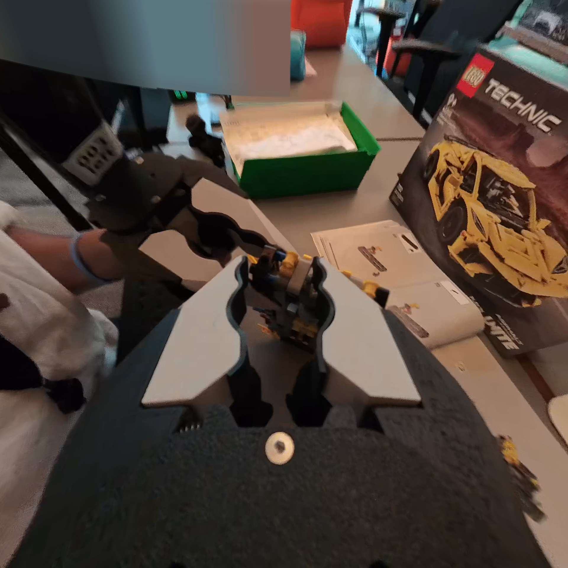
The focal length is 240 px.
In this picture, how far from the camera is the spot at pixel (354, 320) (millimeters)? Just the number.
87

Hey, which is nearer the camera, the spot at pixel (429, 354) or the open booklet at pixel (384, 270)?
spot at pixel (429, 354)

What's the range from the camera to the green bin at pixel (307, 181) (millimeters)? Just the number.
510

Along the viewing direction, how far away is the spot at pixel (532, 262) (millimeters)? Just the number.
313

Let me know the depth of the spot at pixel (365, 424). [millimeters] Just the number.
66

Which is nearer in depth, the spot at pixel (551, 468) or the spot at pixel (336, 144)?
spot at pixel (551, 468)

